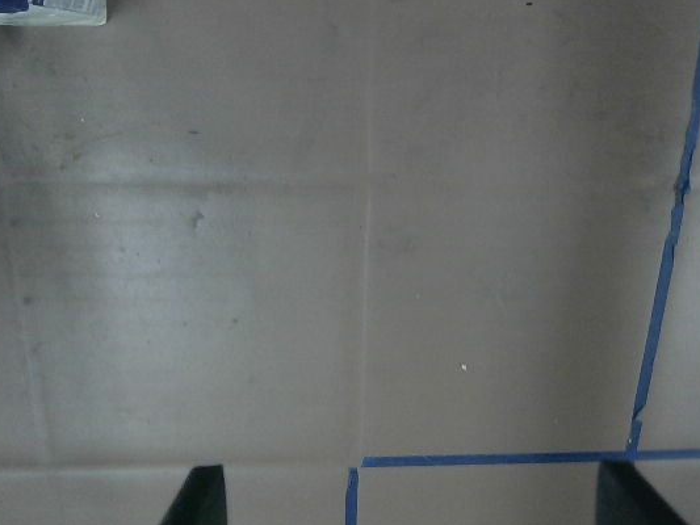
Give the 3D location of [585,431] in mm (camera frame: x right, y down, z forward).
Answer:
(198, 142, 509)

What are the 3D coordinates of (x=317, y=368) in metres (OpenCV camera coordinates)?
(-0.026, 0.083, 0.479)

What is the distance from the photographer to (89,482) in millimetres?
503

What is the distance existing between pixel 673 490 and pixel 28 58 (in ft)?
2.008

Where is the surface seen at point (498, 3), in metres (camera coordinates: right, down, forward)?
(0.098, -0.171, 0.400)

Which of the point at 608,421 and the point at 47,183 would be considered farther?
the point at 608,421

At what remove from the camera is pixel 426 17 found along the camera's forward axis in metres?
0.400

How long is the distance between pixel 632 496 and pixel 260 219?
0.345 metres

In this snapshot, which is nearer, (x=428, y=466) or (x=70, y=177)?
(x=70, y=177)

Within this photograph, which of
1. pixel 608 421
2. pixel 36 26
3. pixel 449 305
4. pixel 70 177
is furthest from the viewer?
pixel 608 421

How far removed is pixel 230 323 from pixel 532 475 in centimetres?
28.9

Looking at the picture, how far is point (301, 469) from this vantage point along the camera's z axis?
509 millimetres

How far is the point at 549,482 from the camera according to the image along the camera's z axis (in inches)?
20.65

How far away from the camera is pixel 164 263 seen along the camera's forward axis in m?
0.445

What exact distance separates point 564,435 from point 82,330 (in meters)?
0.395

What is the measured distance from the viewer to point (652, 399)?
0.503 m

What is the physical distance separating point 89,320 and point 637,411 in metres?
0.444

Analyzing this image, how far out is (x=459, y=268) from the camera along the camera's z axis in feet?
1.502

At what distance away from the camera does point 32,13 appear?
31.0 cm

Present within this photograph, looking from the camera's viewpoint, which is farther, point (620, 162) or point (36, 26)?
point (620, 162)

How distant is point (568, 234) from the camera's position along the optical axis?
1.487 ft

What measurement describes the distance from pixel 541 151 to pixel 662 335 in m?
0.186

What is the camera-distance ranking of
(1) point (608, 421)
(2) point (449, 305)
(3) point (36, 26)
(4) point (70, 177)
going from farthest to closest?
(1) point (608, 421) > (2) point (449, 305) > (4) point (70, 177) > (3) point (36, 26)
